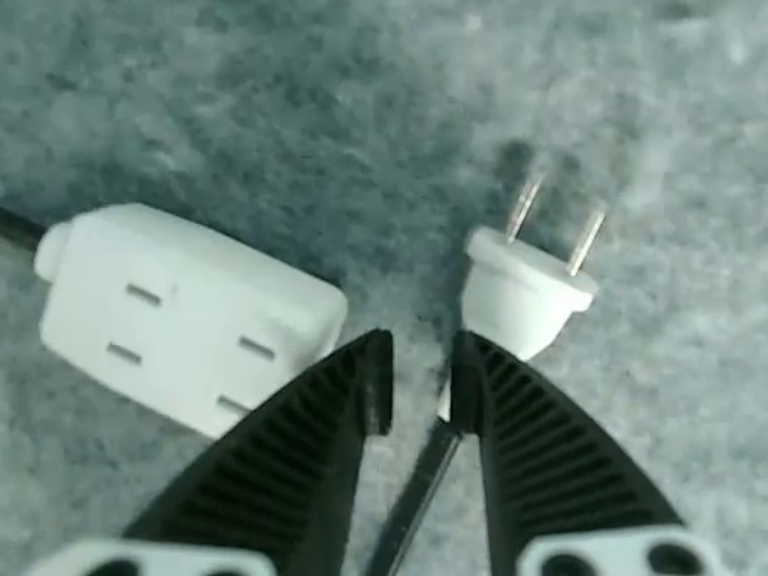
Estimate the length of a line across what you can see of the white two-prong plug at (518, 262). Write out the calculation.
True size ~ 2.5 cm
Opposite edges: (469, 237), (592, 300)
Size in pixels = sqrt((592 - 469)**2 + (300 - 237)**2) = 138 px
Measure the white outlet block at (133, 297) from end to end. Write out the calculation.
True size ~ 5.2 cm
Opposite edges: (36, 253), (297, 373)
Size in pixels = sqrt((297 - 36)**2 + (373 - 253)**2) = 287 px
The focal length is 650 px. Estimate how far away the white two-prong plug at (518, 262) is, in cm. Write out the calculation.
Distance from the camera = focal length * true size / size in pixels = 650 * 2.5 / 138 = 11.8 cm
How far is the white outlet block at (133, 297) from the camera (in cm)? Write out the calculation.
Distance from the camera = focal length * true size / size in pixels = 650 * 5.2 / 287 = 11.8 cm
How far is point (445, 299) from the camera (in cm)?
12.3
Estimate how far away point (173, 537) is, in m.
0.077
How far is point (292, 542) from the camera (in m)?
0.081
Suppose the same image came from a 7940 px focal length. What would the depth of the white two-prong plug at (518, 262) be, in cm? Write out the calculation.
Distance from the camera = focal length * true size / size in pixels = 7940 * 2.5 / 138 = 143.8 cm
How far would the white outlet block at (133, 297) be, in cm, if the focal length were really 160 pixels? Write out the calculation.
Distance from the camera = focal length * true size / size in pixels = 160 * 5.2 / 287 = 2.9 cm
